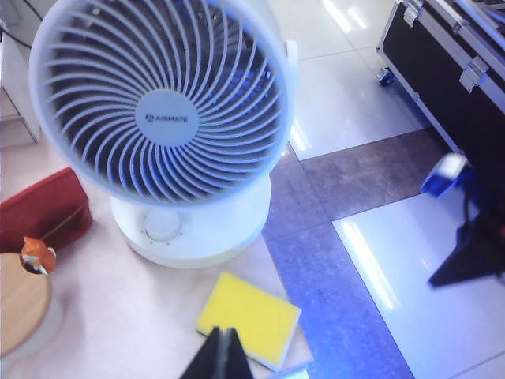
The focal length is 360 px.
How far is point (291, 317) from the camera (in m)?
0.399
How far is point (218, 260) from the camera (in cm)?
43.7
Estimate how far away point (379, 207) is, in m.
1.427
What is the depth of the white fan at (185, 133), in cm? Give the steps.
Physical size ≈ 18.4 cm
Opposite edges: (46, 133), (288, 133)
Apparent size = 288 − 46 = 242 px
Depth = focal length × physical size ÷ apparent size = 360 × 18.4 ÷ 242 = 27.4 cm
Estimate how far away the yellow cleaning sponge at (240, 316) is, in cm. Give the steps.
Physical size ≈ 10.1 cm
Opposite edges: (208, 300), (290, 341)
Apparent size = √((290 − 208)² + (341 − 300)²) = 92 px
Depth = focal length × physical size ÷ apparent size = 360 × 10.1 ÷ 92 = 39.5 cm
